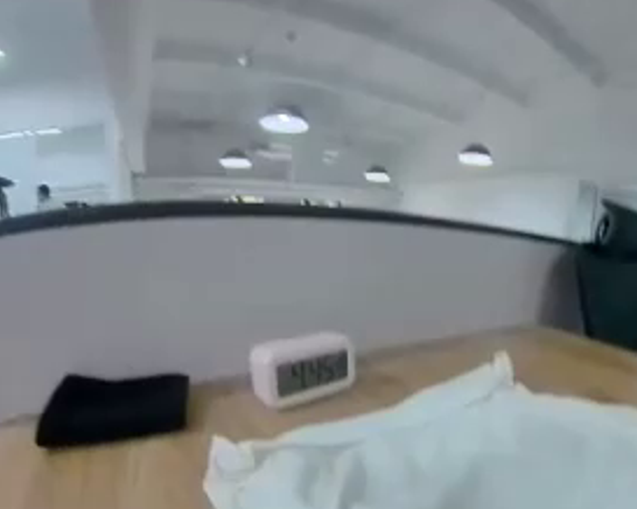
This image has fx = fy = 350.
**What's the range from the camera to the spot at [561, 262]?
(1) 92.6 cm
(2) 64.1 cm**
(1) 92.6 cm

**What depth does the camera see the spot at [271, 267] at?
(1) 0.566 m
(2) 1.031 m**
(1) 0.566 m

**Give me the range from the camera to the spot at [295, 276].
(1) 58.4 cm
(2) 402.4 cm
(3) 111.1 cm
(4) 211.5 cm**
(1) 58.4 cm

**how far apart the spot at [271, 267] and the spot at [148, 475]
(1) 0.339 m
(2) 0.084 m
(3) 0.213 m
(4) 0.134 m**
(1) 0.339 m

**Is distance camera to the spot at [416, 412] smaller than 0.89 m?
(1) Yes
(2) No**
(1) Yes

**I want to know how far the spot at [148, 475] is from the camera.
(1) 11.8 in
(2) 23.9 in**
(1) 11.8 in

